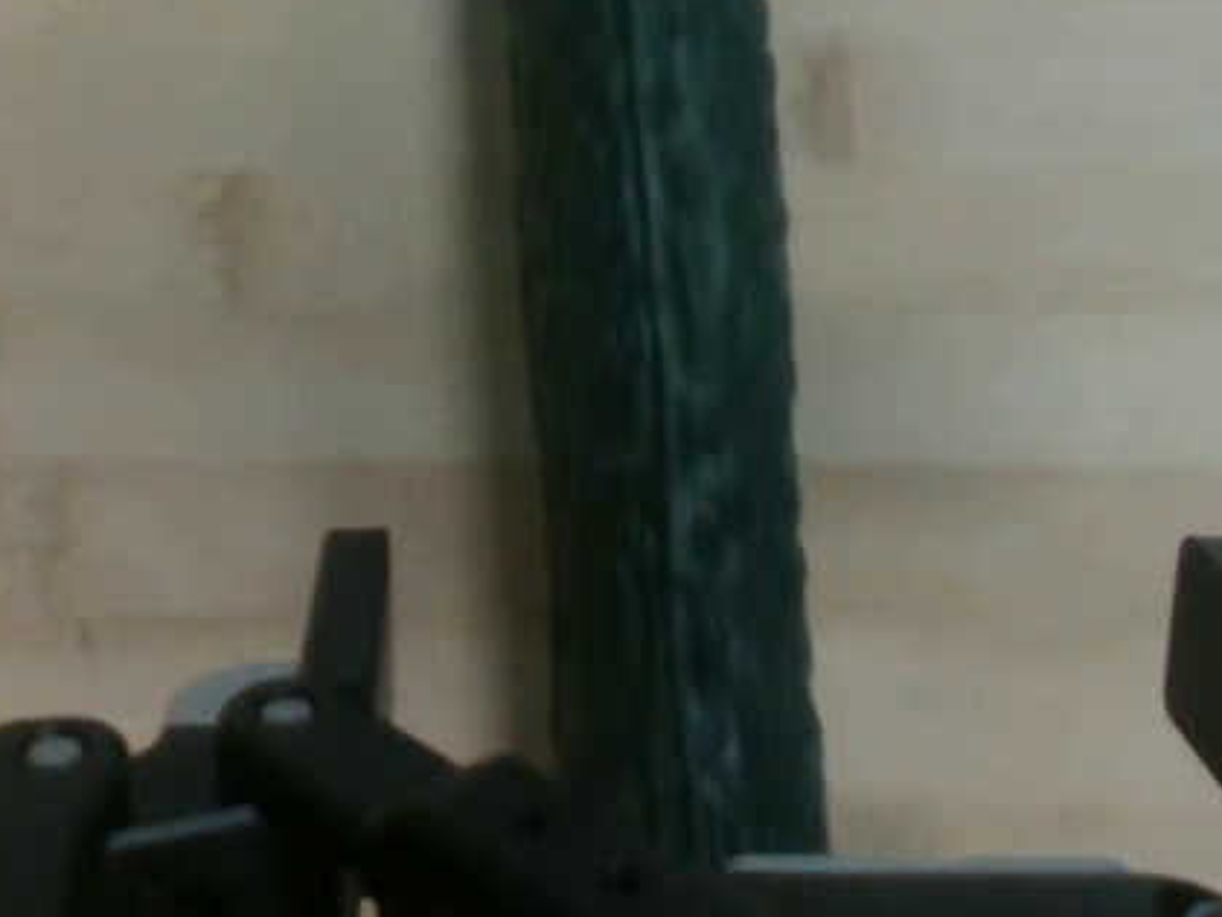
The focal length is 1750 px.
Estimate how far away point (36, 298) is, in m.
0.278
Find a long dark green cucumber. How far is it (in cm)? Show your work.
Pixel: (641, 71)
Edges: (521, 223), (780, 203)
Span in the image = sqrt((780 - 521)^2 + (223 - 203)^2) = 260 px
Actual span: about 3.6 cm
Depth = focal length * actual span / span in the image = 1750 * 3.6 / 260 = 24.2 cm
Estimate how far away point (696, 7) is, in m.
0.236
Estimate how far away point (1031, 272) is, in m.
0.272
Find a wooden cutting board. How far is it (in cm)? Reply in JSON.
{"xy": [53, 18], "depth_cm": 29.0}
